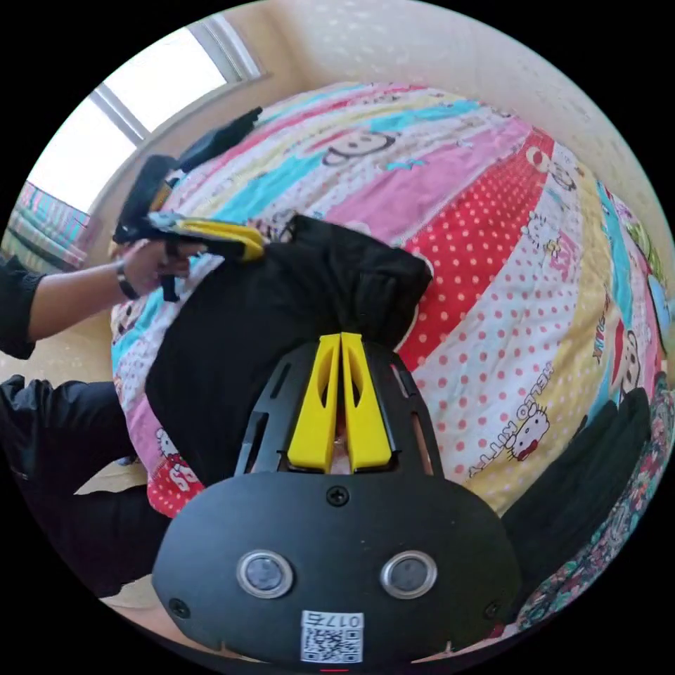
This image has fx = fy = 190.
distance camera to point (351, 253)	18 centimeters
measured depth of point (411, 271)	15 centimeters
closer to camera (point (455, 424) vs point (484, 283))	point (455, 424)
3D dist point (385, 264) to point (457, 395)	12 centimeters
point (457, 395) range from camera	14 centimeters
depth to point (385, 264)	16 centimeters
